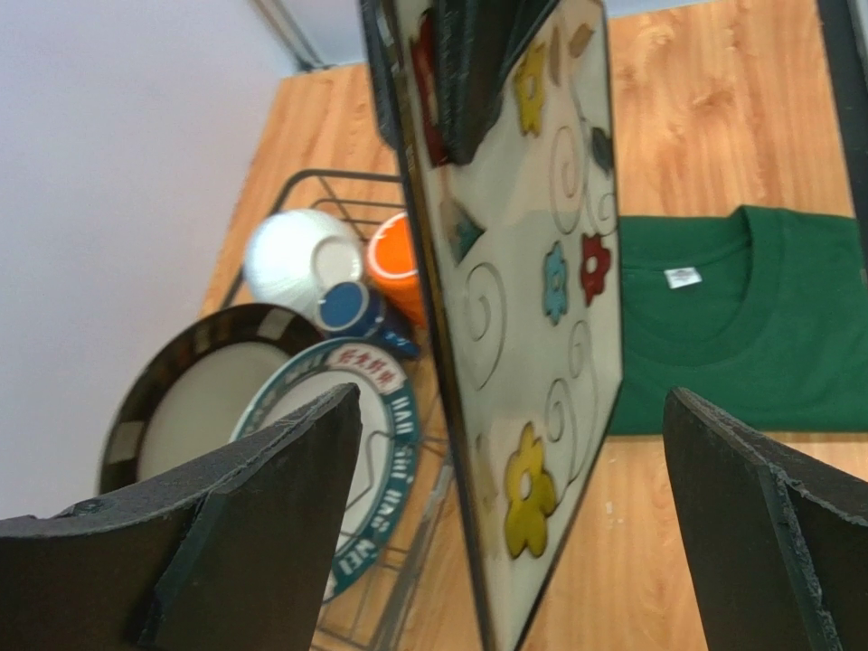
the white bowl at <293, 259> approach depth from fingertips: 11.9 inches.
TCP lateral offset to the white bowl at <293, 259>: 7.8 inches to the left.
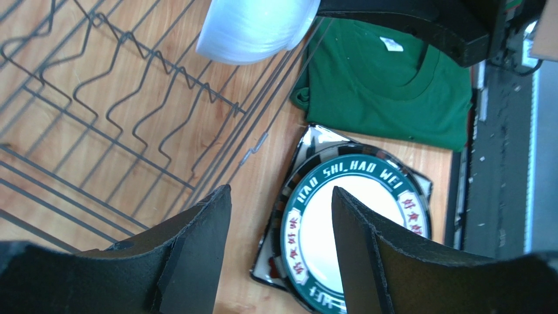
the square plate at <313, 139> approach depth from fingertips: 7.1 inches.
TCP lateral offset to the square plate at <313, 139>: 1.5 inches to the right.
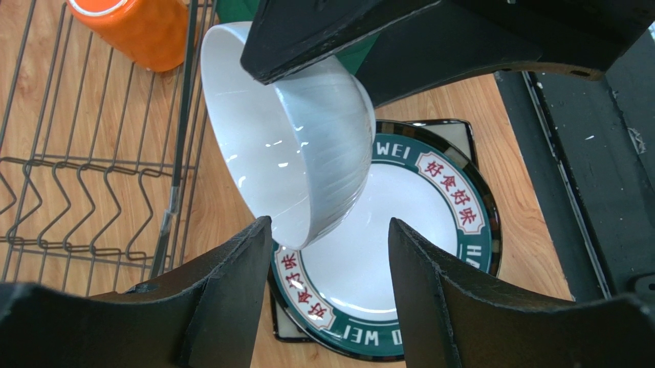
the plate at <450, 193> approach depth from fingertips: 4.5 inches.
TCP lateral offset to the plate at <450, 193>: 4.3 inches to the right.
